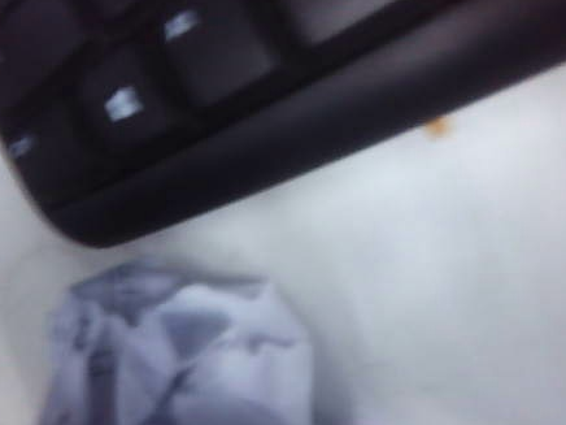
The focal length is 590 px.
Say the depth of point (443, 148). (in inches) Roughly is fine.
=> 4 inches.
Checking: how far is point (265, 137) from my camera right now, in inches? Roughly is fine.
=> 4 inches.
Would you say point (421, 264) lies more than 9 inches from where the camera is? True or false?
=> False.
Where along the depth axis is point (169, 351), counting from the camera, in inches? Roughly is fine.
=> 4 inches.
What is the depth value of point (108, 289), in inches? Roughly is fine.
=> 5 inches.
